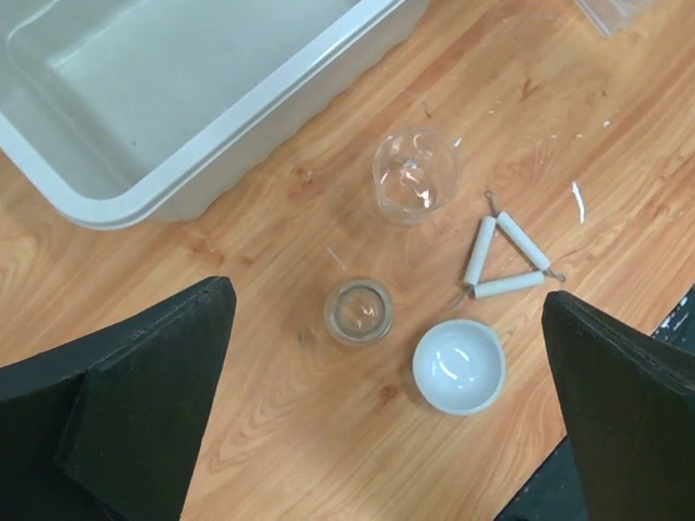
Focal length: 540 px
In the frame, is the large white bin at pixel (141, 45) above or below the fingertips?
above
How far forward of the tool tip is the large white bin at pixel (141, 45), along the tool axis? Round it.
29 cm
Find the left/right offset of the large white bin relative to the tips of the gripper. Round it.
20 cm left
